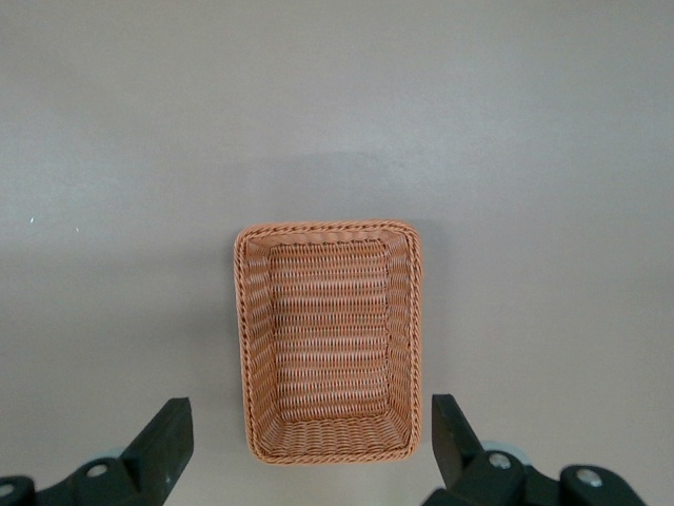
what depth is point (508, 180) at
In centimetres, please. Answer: 56.9 cm
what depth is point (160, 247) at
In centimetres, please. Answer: 58.3 cm
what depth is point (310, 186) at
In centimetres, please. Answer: 57.1 cm
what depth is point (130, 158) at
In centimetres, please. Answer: 56.5 cm
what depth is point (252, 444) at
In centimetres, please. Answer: 53.7 cm
